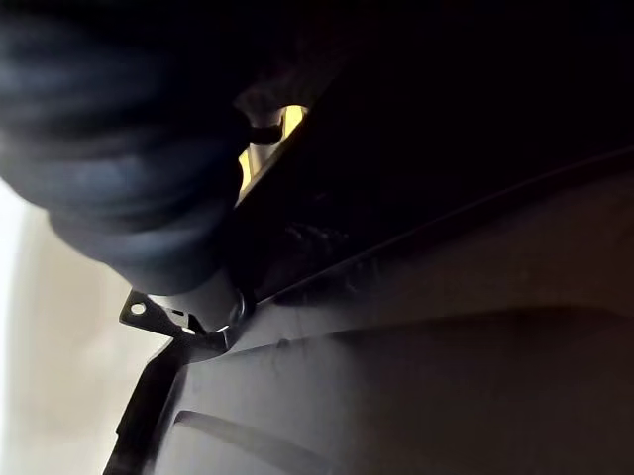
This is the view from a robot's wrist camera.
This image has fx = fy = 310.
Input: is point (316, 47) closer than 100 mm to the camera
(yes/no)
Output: Yes.
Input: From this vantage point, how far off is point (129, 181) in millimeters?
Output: 63 mm.
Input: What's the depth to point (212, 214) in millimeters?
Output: 80 mm.
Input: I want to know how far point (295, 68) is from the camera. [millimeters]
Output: 78 mm.
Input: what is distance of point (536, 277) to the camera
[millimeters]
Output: 64 mm.
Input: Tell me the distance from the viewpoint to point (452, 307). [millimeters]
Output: 75 mm.
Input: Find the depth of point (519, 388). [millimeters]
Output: 58 mm.
